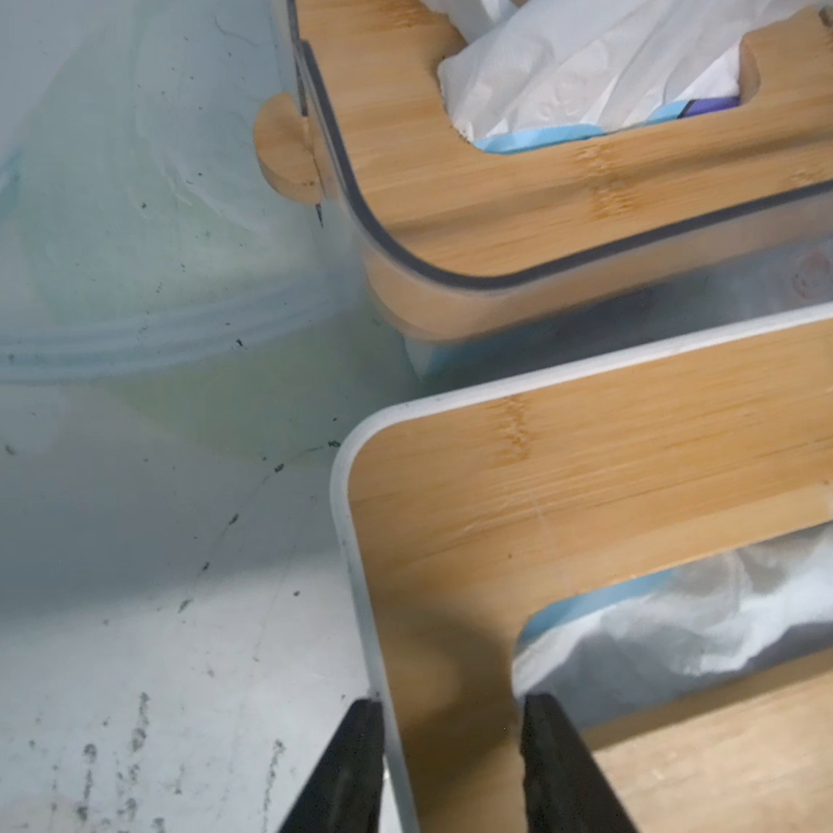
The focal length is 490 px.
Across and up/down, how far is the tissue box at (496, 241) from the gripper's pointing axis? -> 1.1 cm right / 6.9 cm up.
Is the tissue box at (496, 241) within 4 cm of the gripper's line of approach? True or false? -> False.
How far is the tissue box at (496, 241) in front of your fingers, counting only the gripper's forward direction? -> Roughly 7.0 cm.
